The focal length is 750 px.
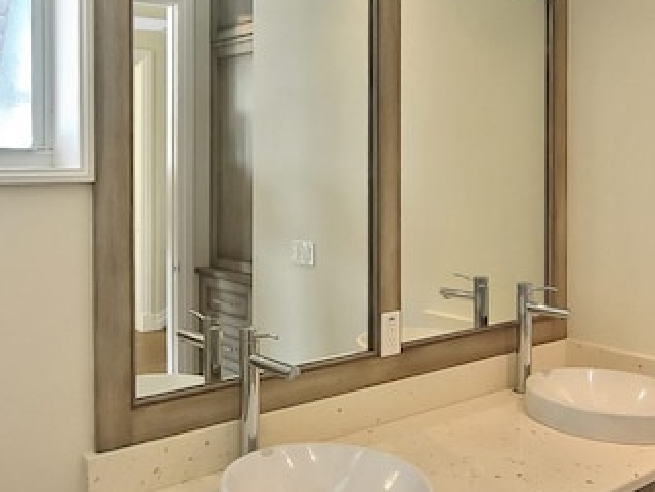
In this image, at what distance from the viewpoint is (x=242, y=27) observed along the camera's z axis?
1.76m

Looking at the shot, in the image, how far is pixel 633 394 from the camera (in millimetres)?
2260

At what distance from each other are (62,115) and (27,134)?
0.28ft

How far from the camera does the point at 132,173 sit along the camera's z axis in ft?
4.87

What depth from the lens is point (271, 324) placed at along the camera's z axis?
5.98ft

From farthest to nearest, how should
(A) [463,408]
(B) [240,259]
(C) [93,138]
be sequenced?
(A) [463,408]
(B) [240,259]
(C) [93,138]

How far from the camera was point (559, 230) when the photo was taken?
247 centimetres

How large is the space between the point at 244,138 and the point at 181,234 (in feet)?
0.98

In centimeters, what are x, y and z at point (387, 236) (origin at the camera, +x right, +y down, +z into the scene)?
(15, -3, 197)

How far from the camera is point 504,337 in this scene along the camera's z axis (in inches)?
91.3

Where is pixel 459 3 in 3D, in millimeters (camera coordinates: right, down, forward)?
(371, -694, 2165)

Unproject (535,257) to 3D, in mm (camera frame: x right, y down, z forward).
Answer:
(640, 32, 2441)

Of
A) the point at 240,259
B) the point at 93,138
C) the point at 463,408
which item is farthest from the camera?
the point at 463,408

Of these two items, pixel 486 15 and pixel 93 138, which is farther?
pixel 486 15

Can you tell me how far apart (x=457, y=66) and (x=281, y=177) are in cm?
68

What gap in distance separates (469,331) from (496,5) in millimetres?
963

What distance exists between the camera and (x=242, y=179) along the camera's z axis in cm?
179

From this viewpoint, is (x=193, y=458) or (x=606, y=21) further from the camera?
(x=606, y=21)

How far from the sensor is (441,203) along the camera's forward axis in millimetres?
2160

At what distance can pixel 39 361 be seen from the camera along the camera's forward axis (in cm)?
139

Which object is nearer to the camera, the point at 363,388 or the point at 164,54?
the point at 164,54

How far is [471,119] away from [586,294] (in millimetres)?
684

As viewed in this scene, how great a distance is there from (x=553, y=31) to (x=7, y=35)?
5.51ft
